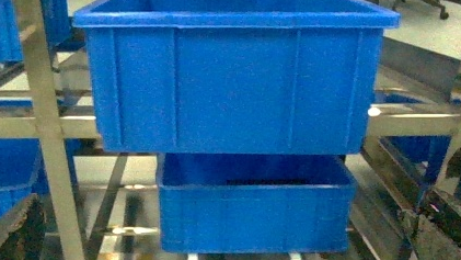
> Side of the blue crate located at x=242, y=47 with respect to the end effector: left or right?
Right
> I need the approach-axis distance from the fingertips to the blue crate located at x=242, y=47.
376 mm
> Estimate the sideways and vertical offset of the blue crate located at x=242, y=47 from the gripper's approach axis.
45 mm to the right, then 118 mm down
